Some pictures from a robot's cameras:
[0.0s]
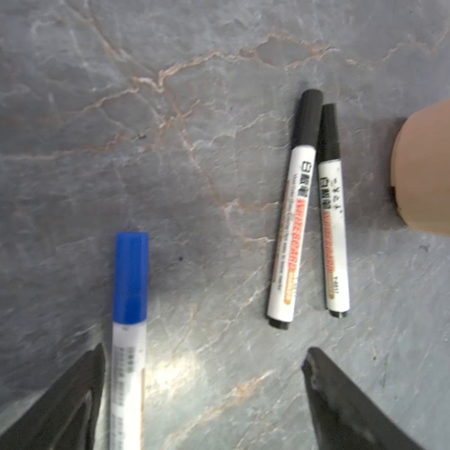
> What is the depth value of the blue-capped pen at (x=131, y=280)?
about 102 millimeters
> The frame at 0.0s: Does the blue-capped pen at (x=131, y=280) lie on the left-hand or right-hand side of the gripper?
left
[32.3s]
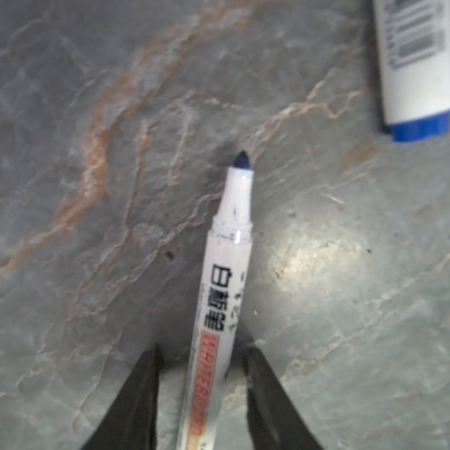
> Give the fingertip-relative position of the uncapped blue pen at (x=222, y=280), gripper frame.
8 millimeters right, 39 millimeters up, 1 millimeter back
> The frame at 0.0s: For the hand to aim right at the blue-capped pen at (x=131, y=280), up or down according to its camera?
up
